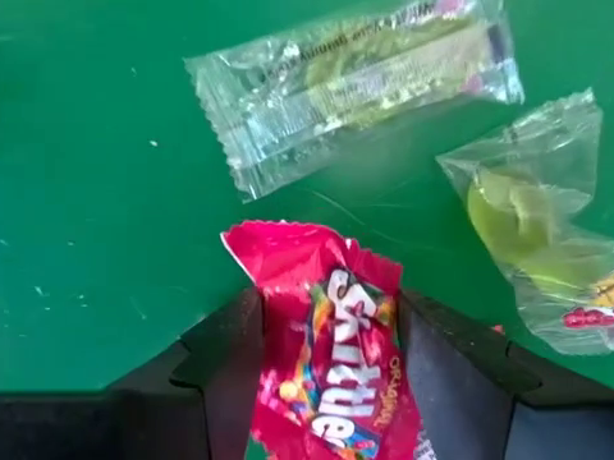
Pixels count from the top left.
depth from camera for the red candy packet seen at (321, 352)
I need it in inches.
3.9 in

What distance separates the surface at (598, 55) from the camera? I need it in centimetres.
11.6 cm

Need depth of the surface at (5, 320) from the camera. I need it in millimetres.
116 mm

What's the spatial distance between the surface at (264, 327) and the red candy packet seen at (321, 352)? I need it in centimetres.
1.5 cm

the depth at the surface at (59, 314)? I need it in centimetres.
11.7 cm

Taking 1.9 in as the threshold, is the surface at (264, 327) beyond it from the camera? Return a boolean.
True

